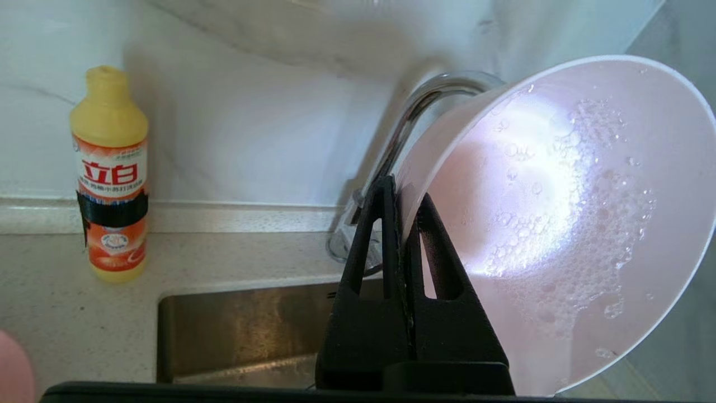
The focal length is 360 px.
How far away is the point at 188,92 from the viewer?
0.397 meters

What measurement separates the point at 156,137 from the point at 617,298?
0.451 meters

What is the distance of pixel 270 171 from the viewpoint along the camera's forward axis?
496 millimetres

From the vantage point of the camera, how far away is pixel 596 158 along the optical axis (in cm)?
16.5

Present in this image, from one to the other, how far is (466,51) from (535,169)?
0.364 m

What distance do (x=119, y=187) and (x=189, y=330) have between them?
0.205 metres

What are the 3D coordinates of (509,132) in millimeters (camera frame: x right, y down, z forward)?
(67, -33, 161)

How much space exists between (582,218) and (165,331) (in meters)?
0.432

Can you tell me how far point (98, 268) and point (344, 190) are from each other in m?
0.325

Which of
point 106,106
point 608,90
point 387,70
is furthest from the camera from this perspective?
point 387,70

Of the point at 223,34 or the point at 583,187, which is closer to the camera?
the point at 583,187

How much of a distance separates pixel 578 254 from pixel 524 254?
0.025 meters

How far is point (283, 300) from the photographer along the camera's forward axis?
50.0 cm

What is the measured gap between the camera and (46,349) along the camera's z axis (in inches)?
13.23

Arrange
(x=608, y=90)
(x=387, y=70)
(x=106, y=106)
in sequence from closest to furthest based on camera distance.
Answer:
(x=608, y=90) < (x=106, y=106) < (x=387, y=70)

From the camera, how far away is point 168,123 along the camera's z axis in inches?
16.21

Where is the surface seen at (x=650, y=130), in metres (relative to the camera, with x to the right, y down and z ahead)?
(0.119, -0.032, 0.147)

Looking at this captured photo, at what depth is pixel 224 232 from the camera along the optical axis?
51.4cm

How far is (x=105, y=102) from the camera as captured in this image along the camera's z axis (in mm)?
313

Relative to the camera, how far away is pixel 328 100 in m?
0.458

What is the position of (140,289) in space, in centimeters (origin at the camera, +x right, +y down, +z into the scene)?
(-24.9, 9.4, 41.0)

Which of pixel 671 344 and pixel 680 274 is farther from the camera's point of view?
pixel 671 344

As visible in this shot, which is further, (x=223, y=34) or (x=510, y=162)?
(x=223, y=34)
